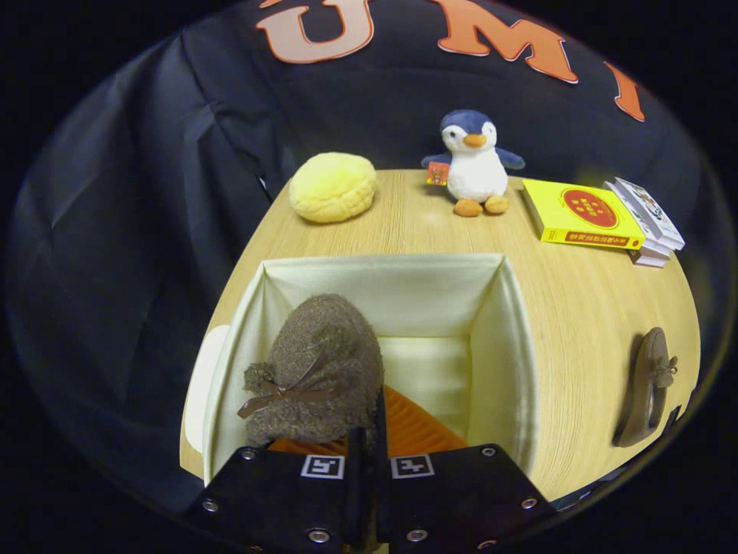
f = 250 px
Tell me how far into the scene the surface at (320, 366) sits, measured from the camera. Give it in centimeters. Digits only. 11.6
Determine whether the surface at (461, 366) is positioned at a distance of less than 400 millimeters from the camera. yes
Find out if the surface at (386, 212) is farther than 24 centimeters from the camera yes
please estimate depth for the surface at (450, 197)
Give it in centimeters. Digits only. 47.4
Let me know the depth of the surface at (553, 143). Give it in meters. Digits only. 0.413
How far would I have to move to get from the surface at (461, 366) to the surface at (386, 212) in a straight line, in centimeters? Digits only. 33.9
